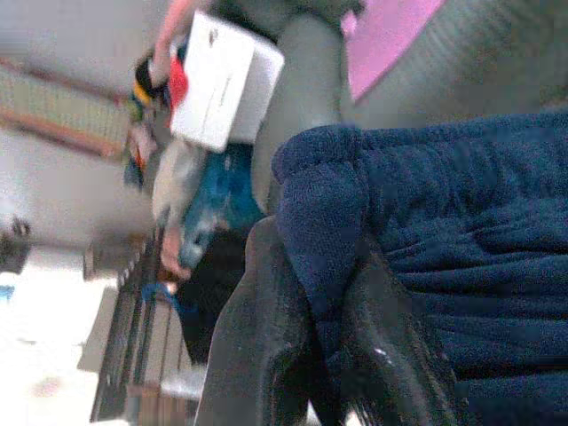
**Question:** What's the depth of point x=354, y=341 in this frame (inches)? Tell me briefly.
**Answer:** Point x=354, y=341 has a depth from the camera of 2.3 inches.

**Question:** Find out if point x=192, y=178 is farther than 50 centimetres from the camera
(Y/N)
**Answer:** Y

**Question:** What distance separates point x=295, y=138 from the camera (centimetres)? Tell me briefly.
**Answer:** In camera coordinates, point x=295, y=138 has a depth of 7.4 centimetres.

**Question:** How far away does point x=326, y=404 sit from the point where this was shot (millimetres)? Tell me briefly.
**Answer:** From the viewpoint of this photo, point x=326, y=404 is 65 millimetres away.

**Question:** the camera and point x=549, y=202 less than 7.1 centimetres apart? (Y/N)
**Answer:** N

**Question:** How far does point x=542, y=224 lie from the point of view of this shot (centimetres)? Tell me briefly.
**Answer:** Point x=542, y=224 sits 9.9 centimetres from the camera.

